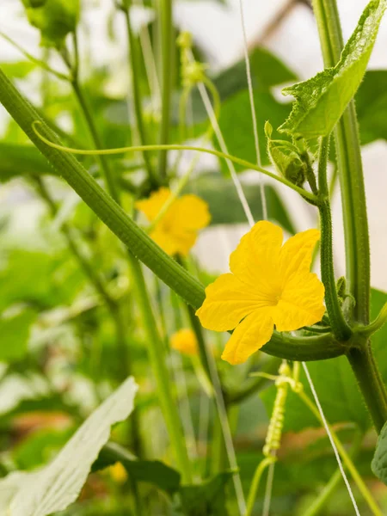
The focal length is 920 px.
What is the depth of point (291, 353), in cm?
35.1
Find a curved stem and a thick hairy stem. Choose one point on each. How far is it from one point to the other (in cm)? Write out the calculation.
Curved stem: at (171, 147), depth ~ 34.7 cm
Thick hairy stem: at (327, 250), depth ~ 33.1 cm
Difference in the image plane ~ 6.8 cm
Depth difference = 34.7 - 33.1 = 1.6 cm
Distance = sqrt(difference in the image plane**2 + depth difference**2) = sqrt(6.8**2 + 1.6**2) = 7.0 cm
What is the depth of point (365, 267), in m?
0.370
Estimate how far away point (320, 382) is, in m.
0.456
